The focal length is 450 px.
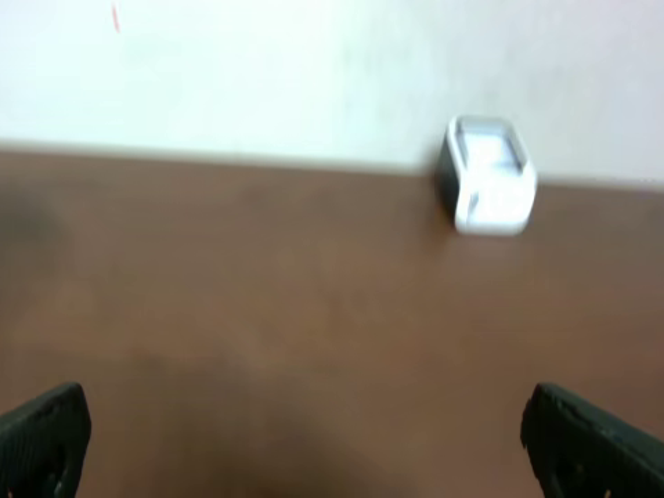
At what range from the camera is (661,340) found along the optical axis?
1.328 ft

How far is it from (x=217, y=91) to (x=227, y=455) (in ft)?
1.429

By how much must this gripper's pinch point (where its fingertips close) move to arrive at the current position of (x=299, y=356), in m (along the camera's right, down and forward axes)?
(-0.019, 0.049, 0.252)

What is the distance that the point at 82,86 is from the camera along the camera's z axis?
0.540 metres

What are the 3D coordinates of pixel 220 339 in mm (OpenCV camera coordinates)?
(-89, 72, 352)

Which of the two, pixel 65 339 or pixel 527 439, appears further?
pixel 65 339

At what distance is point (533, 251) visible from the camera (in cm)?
50.0

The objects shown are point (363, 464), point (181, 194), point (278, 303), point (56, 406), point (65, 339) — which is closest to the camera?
point (56, 406)

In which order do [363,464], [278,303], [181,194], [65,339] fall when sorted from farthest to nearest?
[181,194] > [278,303] > [65,339] > [363,464]

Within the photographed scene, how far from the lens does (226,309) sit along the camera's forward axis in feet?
1.246

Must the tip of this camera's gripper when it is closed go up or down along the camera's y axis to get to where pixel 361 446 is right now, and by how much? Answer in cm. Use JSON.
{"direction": "down", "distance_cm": 9.5}

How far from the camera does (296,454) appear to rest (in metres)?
0.283

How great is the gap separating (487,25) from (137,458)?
55.8 cm

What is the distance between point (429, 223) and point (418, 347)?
0.195 m

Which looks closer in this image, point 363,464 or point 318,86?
point 363,464

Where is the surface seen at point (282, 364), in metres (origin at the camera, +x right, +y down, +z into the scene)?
(-0.038, 0.088, 0.339)

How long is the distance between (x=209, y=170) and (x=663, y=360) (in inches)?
20.27

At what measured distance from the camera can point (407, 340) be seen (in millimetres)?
375

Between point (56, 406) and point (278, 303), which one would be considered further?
point (278, 303)

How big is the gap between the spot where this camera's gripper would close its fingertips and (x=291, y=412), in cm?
22.7

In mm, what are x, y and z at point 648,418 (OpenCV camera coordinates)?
(230, 124, 338)

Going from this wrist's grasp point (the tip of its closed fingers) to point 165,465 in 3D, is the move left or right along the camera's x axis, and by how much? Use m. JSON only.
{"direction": "left", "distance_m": 0.095}

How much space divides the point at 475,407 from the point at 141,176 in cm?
45.7

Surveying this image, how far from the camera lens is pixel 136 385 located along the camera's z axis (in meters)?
0.308

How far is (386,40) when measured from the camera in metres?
0.531

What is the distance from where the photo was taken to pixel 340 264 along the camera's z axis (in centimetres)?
44.6

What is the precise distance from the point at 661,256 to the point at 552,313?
0.196 m
